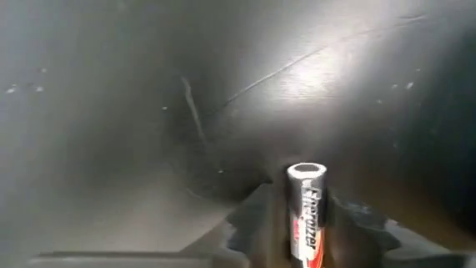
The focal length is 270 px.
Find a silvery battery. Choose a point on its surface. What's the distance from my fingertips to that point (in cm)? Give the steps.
Where the fingertips would meet: pixel (295, 197), depth ≈ 10.9 cm
Silvery battery: pixel (306, 174), depth ≈ 8.9 cm
Ahead = object depth − fingertip depth = 8.9 − 10.9 = -2.0 cm
Right of the fingertips ≈ 0.2 cm
Down from the fingertips ≈ -1.1 cm
Distance = √(ahead² + right² + down²) = √((-2.0)² + 0.2² + (-1.1)²) = 2.3 cm
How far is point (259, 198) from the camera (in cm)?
8.8
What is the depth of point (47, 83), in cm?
7.7
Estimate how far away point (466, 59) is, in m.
0.10
